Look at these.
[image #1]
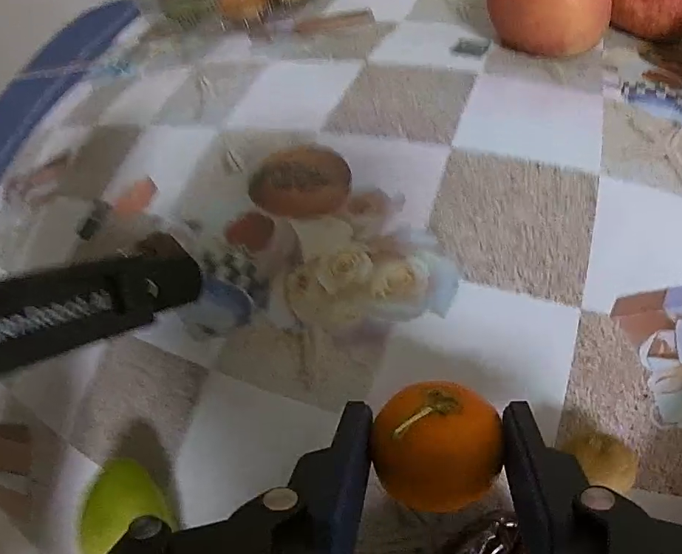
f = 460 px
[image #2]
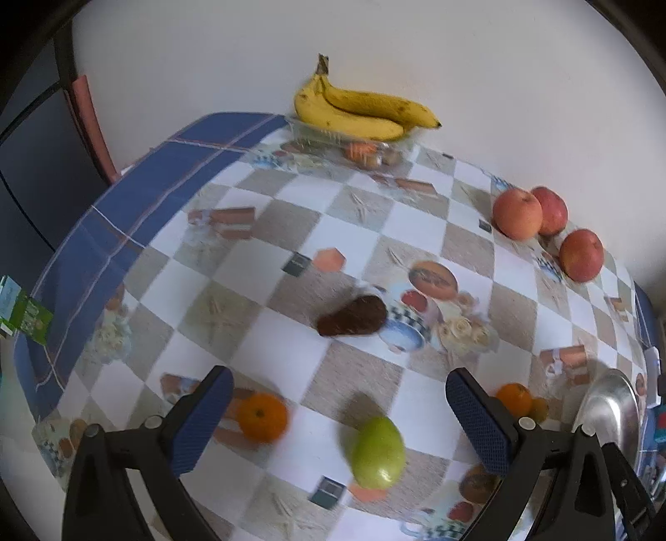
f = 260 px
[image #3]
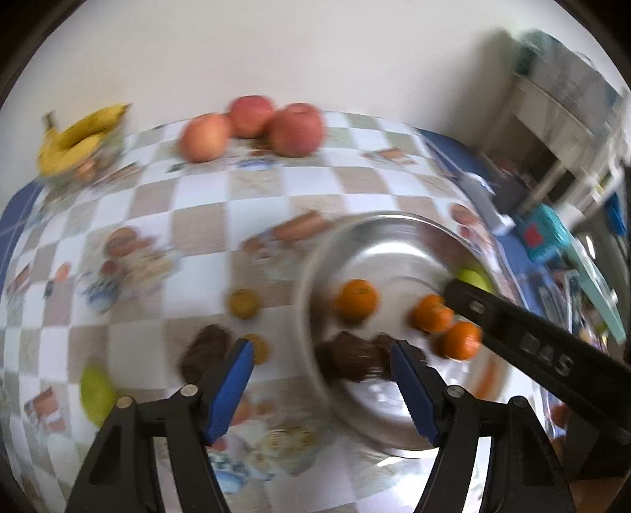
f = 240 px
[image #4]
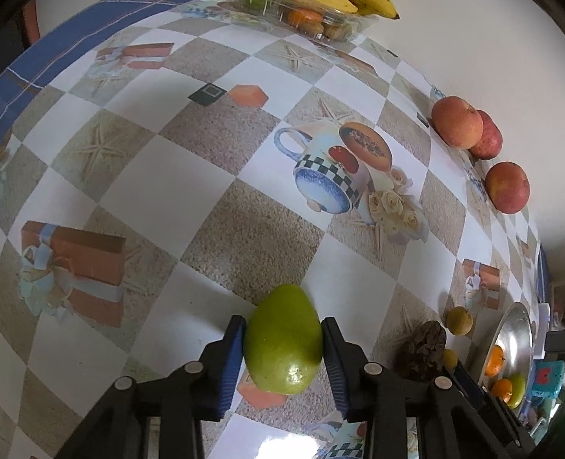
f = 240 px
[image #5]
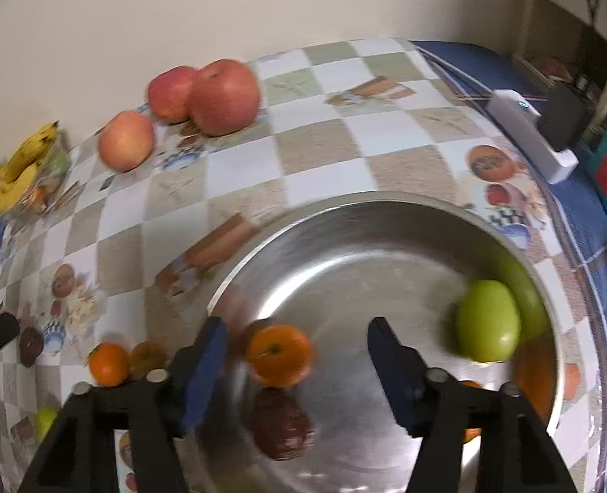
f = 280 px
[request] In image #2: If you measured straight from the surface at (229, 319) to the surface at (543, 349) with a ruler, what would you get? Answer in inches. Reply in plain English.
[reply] That's roughly 12.5 inches.
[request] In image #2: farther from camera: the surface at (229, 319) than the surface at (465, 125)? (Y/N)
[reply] N.
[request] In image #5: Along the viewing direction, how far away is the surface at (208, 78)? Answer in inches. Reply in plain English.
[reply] It's roughly 8.4 inches from the lens.
